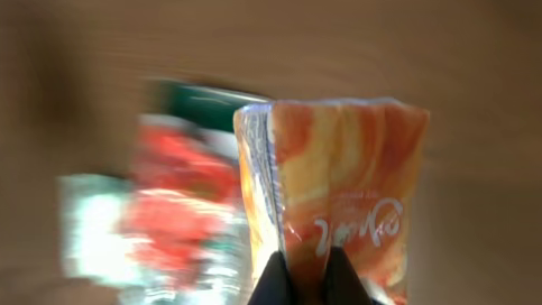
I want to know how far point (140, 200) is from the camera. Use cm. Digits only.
39.6
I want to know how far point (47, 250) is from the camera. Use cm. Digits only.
50.4
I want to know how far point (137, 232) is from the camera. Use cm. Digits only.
41.0
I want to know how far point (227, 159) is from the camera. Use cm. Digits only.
38.6
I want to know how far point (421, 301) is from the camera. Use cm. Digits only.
35.8
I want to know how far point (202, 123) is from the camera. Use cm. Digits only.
40.3
